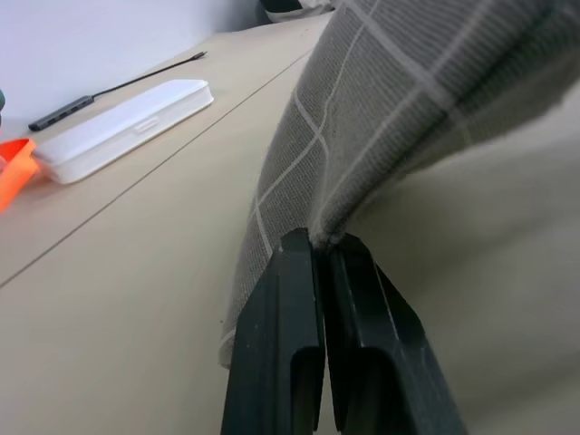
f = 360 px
In this photo, of the point at (304, 138) and the point at (156, 91), the one closer to the camera is the point at (304, 138).
In this photo, of the point at (24, 275) and the point at (366, 134), the one closer to the camera is the point at (366, 134).
In this photo, of the point at (67, 146) and the point at (521, 68), the one closer to the camera is the point at (521, 68).
From the viewpoint of this photo, the point at (169, 101) is 37 centimeters away.
Measured point to point, the point at (67, 146) and the point at (366, 134) are 35 centimeters apart.
